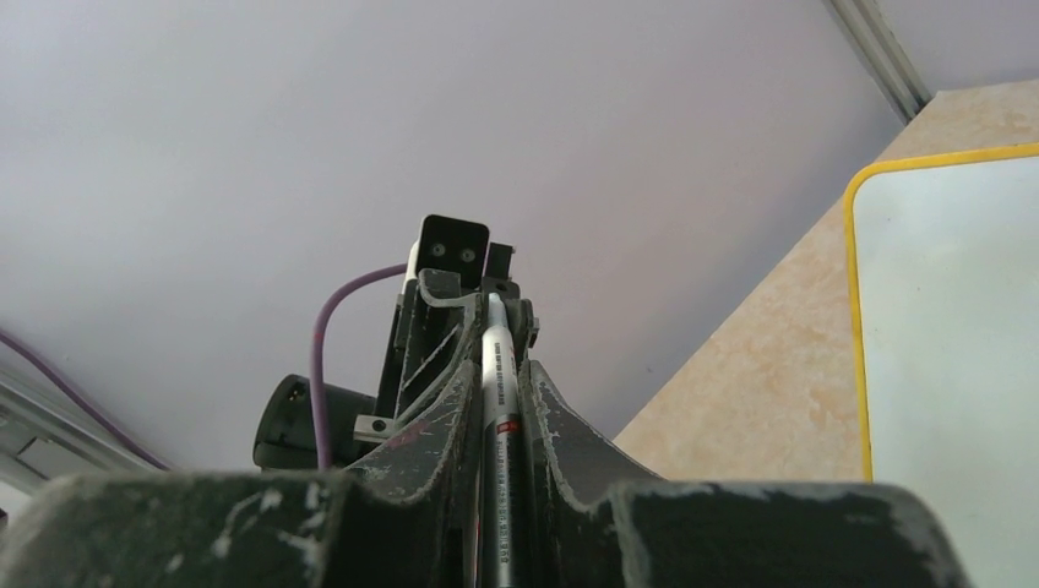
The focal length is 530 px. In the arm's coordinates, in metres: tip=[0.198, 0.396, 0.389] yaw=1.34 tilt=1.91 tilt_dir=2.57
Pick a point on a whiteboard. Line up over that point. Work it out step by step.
Whiteboard: at (942, 217)
Where the gripper would land: (505, 370)
Offset right in the image ≈ 0.165 m
Offset up in the image ≈ 0.122 m
Image right, in the arm's axes = (cos(yaw), sin(yaw)) = (cos(1.34), sin(1.34)) = (0.229, 0.973)
Image up, in the arm's axes = (-sin(yaw), cos(yaw)) = (-0.973, 0.229)
Move = offset right * image right + offset up * image up = 0.165 * (0.229, 0.973) + 0.122 * (-0.973, 0.229) = (-0.081, 0.188) m
New position = tip + move = (0.198, 0.396) + (-0.081, 0.188) = (0.117, 0.584) m
Distance to move = sqrt((-0.081)^2 + 0.188^2) = 0.205 m
Already lined up (within 0.02 m)? 0.205 >= 0.02, so no
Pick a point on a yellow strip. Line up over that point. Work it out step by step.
Yellow strip: at (1011, 152)
Where the gripper would land: (505, 370)
Offset right in the image ≈ 0.192 m
Offset up in the image ≈ 0.102 m
Image right, in the arm's axes = (cos(yaw), sin(yaw)) = (cos(1.34), sin(1.34)) = (0.229, 0.973)
Image up, in the arm's axes = (-sin(yaw), cos(yaw)) = (-0.973, 0.229)
Move = offset right * image right + offset up * image up = 0.192 * (0.229, 0.973) + 0.102 * (-0.973, 0.229) = (-0.055, 0.210) m
New position = tip + move = (0.198, 0.396) + (-0.055, 0.210) = (0.143, 0.606) m
Distance to move = sqrt((-0.055)^2 + 0.210^2) = 0.217 m
Already lined up (within 0.02 m)? 0.217 >= 0.02, so no
